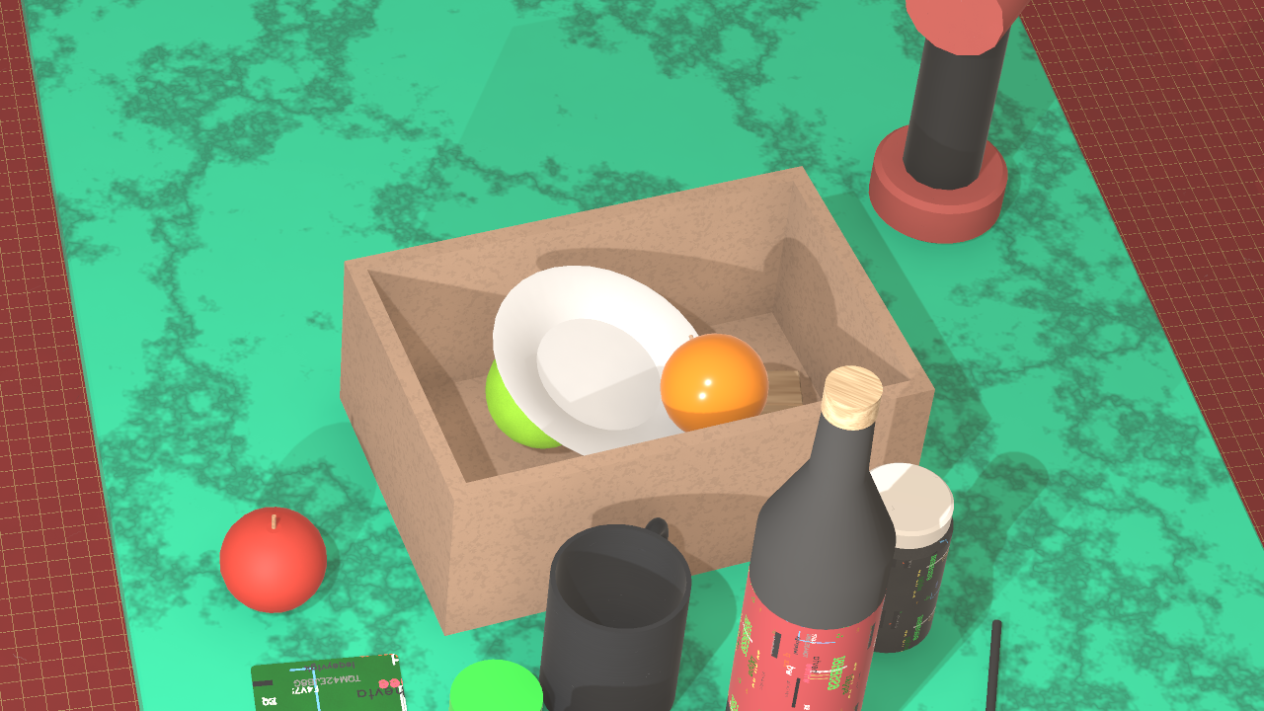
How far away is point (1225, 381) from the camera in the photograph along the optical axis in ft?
10.52

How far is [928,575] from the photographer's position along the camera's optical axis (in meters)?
2.02

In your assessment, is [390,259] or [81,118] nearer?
[390,259]

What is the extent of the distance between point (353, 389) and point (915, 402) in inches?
13.68

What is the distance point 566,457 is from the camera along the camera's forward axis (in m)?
2.15

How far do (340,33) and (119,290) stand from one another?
0.954ft

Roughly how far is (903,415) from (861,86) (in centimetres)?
42.1

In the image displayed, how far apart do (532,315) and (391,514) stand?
0.15 metres

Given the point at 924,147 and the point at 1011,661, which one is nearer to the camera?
the point at 1011,661

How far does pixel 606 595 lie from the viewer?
203.1 cm

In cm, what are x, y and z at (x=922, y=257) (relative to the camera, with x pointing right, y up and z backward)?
(19.2, 6.5, -230.4)

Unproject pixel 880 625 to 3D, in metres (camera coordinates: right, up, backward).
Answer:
(0.145, -0.158, -2.041)

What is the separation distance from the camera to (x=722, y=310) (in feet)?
7.32

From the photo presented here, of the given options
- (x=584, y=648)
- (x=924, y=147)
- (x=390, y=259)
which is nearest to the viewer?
(x=584, y=648)

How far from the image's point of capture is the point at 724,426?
79.47 inches

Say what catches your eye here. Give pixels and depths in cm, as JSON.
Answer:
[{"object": "bottle", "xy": [819, 568], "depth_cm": 185.0}, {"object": "plate", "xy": [589, 355], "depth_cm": 209.6}]

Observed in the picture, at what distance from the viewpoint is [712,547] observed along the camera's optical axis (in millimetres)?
2083

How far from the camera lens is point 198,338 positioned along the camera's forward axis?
219.8 cm
